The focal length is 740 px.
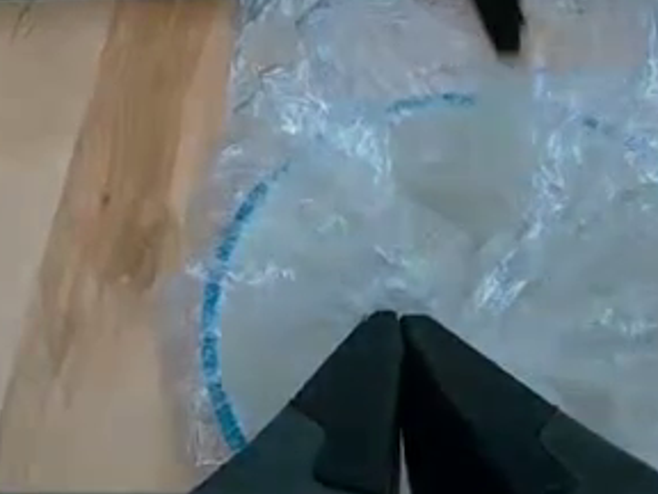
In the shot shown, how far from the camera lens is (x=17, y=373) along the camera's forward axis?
221 millimetres

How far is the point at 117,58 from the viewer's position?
0.989 feet

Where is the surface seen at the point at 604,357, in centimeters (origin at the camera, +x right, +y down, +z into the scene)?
(4.5, 1.8, 12.1)

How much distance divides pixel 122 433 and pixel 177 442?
0.016 meters

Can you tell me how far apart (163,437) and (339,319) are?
0.348 ft

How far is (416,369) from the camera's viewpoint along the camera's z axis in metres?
0.088

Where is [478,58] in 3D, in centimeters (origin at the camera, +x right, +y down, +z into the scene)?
(2.9, -3.7, 14.3)

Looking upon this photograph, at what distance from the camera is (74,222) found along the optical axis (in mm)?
253

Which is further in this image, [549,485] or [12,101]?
[12,101]

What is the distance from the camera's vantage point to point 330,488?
0.194 ft

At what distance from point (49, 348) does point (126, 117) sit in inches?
3.86

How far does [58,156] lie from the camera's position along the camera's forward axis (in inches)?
10.65

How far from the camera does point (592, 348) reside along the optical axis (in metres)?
0.122

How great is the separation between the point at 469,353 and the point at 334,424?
0.026 meters

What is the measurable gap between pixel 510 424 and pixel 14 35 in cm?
30.3

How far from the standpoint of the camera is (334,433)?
69 mm

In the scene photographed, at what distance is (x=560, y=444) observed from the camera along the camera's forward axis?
0.218 ft

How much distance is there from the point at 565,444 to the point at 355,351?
0.100 ft

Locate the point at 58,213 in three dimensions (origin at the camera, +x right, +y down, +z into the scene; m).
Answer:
(-0.093, -0.012, 0.255)
